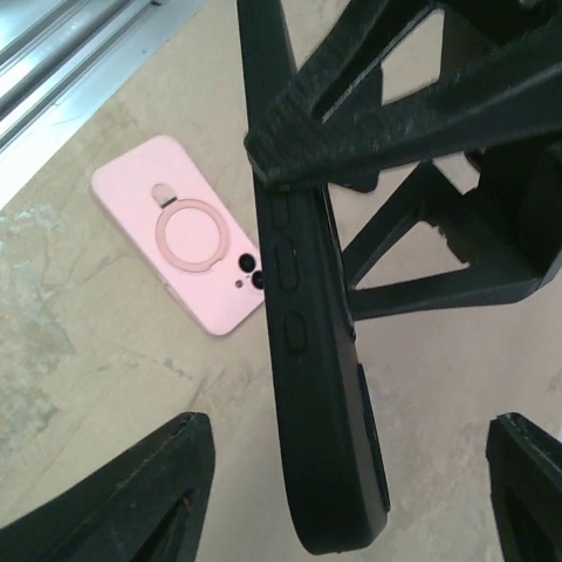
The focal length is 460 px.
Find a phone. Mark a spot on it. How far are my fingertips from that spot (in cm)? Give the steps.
Where the fingertips would meet: pixel (349, 438), depth: about 9.6 cm
Phone: pixel (152, 187), depth: about 33.8 cm
Ahead = object depth - fingertip depth = 33.8 - 9.6 = 24.2 cm
Right of the fingertips: about -14.4 cm
Down from the fingertips: about -10.0 cm
Total distance = sqrt(ahead^2 + right^2 + down^2) = sqrt(24.2^2 + (-14.4)^2 + (-10.0)^2) = 29.9 cm
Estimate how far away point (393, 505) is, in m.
0.463
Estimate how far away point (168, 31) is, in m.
0.368
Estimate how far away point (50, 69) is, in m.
0.314
